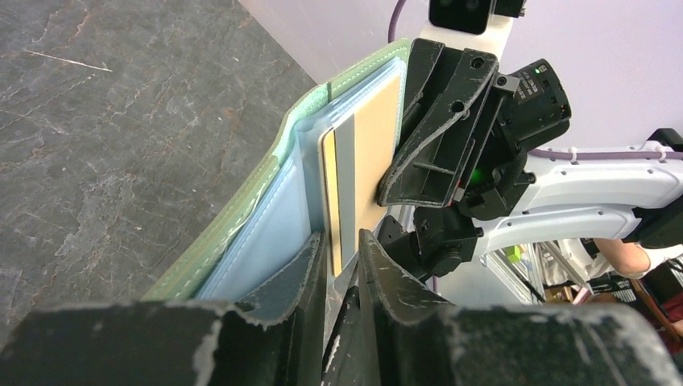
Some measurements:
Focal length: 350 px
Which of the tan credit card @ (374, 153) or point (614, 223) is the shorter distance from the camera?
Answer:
tan credit card @ (374, 153)
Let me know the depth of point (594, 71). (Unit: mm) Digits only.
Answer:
584
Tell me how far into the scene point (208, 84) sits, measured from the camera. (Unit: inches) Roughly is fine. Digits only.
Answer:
18
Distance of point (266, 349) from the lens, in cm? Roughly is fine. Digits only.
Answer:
5
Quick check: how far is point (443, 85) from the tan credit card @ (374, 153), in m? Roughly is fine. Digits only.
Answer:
0.10
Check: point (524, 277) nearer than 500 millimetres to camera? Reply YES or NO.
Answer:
NO
